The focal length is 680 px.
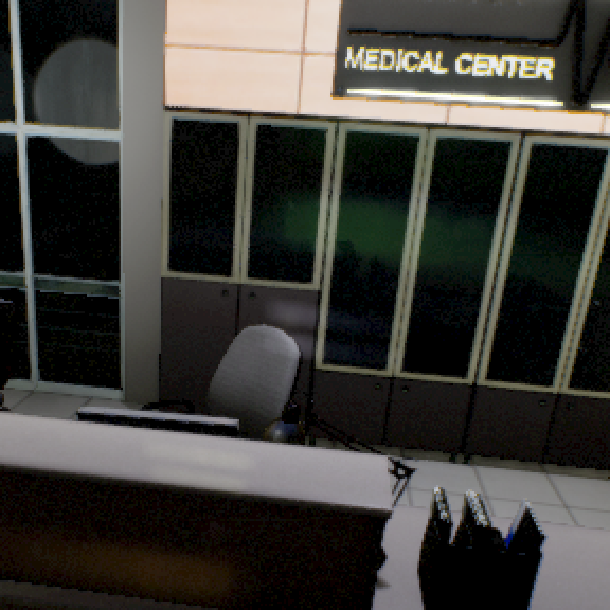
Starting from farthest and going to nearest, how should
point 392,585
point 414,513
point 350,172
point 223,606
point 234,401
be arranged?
point 350,172 → point 234,401 → point 414,513 → point 392,585 → point 223,606

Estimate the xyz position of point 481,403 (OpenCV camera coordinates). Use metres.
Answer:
(1.20, 0.71, 4.69)

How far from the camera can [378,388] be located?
15.4 feet

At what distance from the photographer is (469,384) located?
4672mm

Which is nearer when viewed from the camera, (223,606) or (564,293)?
(223,606)

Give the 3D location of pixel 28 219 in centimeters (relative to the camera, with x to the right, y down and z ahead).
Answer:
(-211, -61, 518)

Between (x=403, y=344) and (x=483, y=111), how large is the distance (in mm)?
1627

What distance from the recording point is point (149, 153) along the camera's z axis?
5.00 metres

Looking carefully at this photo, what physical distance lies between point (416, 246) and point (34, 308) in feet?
9.84

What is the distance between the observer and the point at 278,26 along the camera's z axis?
4.83m

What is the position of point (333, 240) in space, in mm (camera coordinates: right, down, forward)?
(170, -375, 4528)

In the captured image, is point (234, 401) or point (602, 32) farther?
point (602, 32)

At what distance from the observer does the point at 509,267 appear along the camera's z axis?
451 centimetres

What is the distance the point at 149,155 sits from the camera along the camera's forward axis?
5.01 meters

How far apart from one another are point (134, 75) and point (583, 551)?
13.5 feet

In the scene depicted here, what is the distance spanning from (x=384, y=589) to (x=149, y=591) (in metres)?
0.72

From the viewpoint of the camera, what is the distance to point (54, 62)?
4.97 metres

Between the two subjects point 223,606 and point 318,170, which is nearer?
point 223,606

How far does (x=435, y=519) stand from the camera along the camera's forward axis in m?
1.96

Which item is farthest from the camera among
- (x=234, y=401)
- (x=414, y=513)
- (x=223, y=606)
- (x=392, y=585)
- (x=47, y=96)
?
(x=47, y=96)

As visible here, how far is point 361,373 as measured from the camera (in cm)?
472

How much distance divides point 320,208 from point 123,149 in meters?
1.57

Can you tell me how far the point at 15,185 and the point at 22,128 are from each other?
1.35 ft
